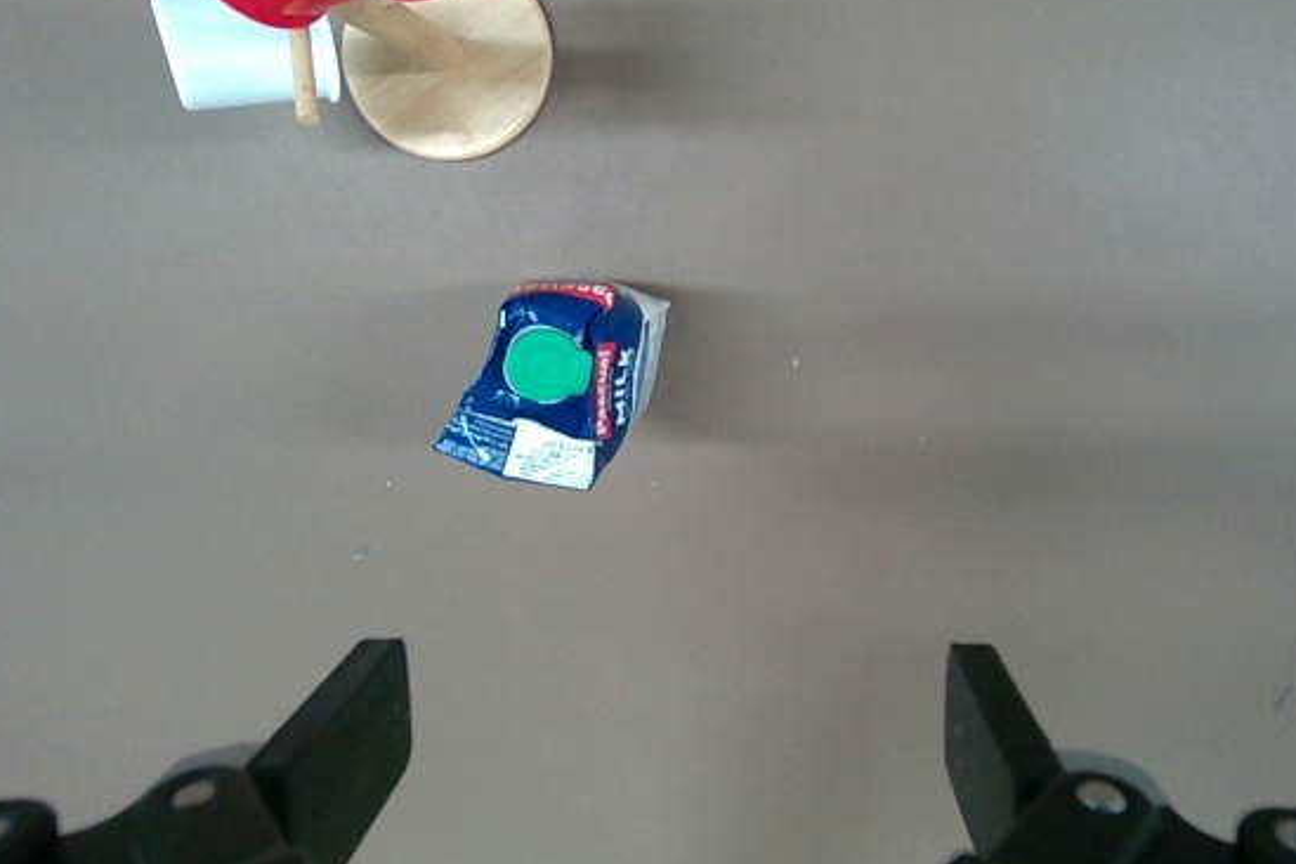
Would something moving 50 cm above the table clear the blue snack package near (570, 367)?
Yes.

